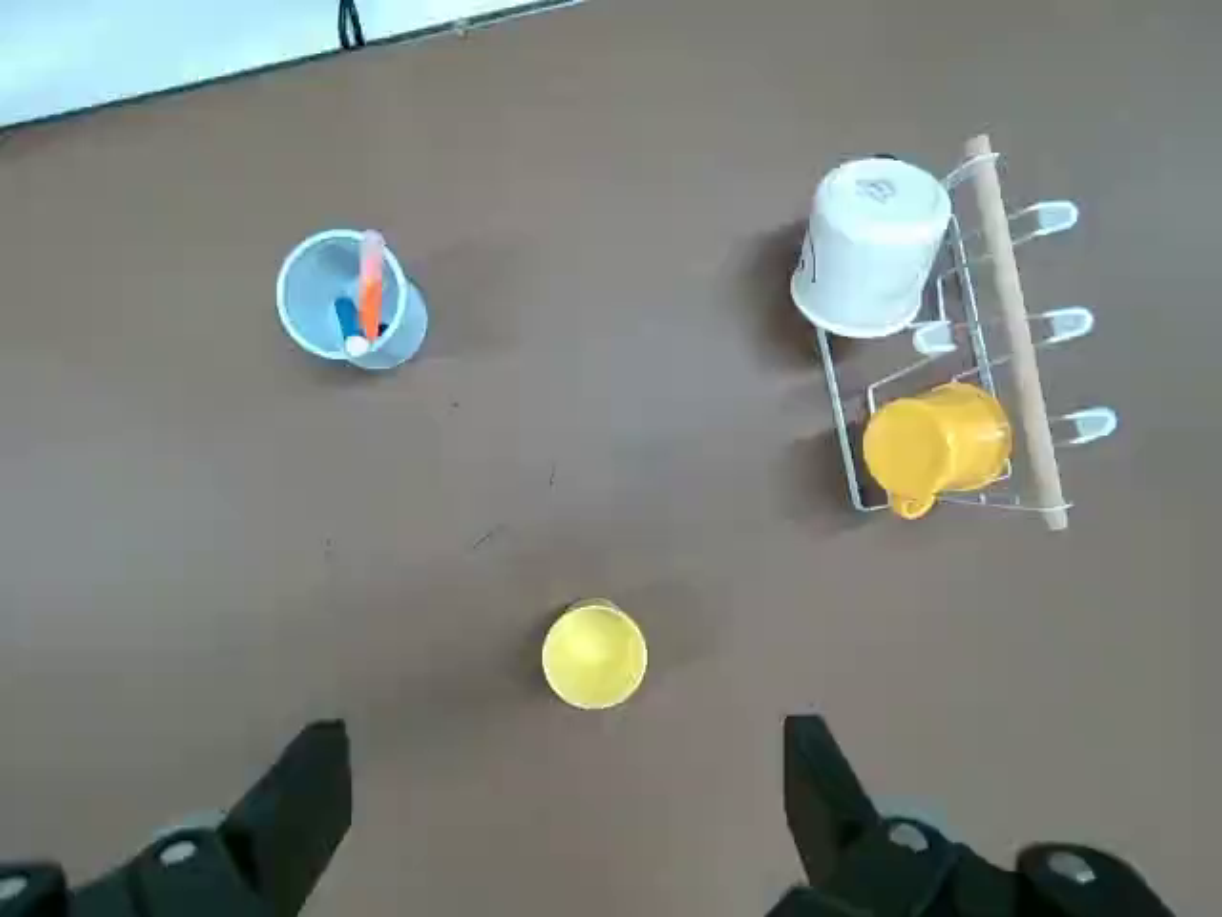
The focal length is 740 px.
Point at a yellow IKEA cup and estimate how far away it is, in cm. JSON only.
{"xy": [592, 658], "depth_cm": 61.0}
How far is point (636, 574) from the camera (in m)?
0.621
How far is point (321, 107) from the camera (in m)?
0.608
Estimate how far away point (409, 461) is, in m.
0.614
